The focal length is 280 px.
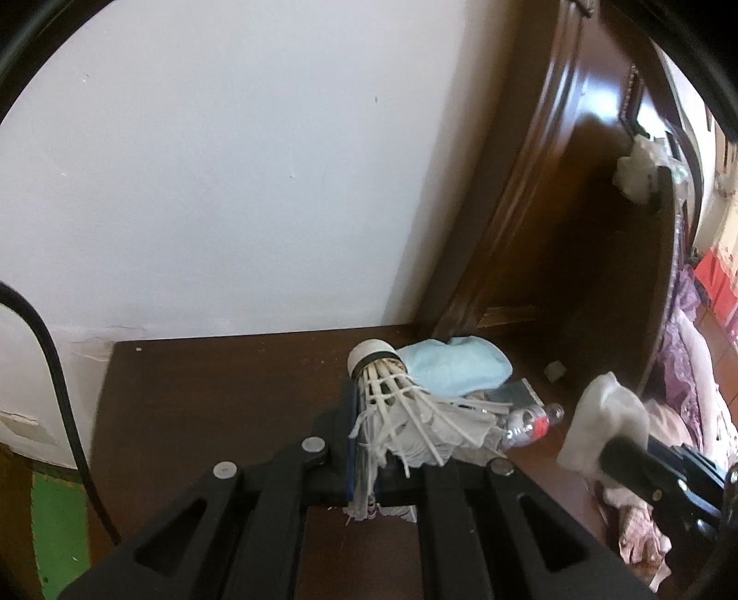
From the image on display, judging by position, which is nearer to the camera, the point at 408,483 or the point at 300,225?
the point at 408,483

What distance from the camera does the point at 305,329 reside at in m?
0.24

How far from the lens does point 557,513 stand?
4.3 centimetres

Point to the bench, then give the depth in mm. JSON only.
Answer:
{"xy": [208, 391], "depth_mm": 179}

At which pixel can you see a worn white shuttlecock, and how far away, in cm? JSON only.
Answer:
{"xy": [396, 406], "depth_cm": 9.9}

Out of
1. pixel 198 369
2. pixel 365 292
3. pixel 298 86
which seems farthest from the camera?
pixel 365 292

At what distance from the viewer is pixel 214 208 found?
150 mm

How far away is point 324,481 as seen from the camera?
0.237ft

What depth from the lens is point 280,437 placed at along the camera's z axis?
0.554 ft

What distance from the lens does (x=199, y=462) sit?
13.9cm

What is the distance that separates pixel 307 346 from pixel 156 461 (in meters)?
0.15

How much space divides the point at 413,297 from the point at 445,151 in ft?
0.45

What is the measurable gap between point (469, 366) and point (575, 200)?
0.645 ft

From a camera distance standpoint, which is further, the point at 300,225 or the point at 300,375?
the point at 300,375

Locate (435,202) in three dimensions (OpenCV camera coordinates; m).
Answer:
(0.059, -0.084, 0.196)

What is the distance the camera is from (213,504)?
5.4 centimetres

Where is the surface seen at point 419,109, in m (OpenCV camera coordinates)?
(0.040, -0.130, 0.143)

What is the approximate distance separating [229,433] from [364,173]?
19.0 centimetres

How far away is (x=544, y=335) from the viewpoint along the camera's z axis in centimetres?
29.5
